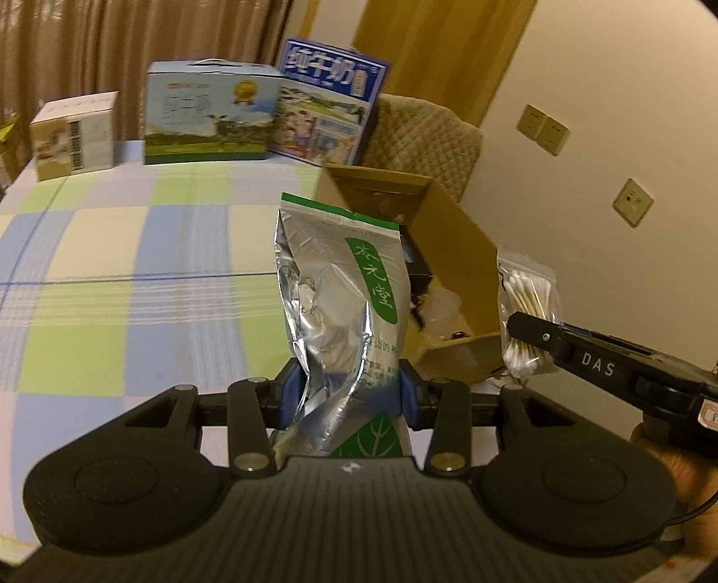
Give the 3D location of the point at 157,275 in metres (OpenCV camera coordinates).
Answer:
(-0.264, -0.014, 0.407)

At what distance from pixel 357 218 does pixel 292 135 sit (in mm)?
610

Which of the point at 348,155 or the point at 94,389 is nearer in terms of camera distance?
the point at 94,389

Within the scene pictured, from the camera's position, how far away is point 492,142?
92.4 centimetres

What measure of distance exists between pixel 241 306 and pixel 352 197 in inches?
10.16

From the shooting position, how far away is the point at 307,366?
13.0cm

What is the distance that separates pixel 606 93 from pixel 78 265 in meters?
1.143

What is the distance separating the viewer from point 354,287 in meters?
0.145

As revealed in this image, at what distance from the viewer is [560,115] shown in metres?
0.693

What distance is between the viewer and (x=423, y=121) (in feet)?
2.722

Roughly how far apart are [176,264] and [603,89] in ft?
3.310

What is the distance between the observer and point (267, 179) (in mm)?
649

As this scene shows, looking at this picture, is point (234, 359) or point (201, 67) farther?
point (201, 67)

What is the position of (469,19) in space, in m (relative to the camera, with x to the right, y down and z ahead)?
(0.323, -0.721, 0.656)

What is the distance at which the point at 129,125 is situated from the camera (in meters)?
1.198

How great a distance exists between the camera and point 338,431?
0.382 ft

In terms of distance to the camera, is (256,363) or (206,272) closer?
(256,363)

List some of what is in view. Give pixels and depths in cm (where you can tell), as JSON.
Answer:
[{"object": "white carton", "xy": [74, 134]}, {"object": "green-blue milk carton", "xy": [208, 119], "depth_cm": 57.0}, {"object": "blue milk carton", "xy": [329, 119], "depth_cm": 67.0}, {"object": "checked cloth", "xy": [134, 268], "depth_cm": 40.1}, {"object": "silver foil pouch", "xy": [341, 295], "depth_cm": 14.4}]
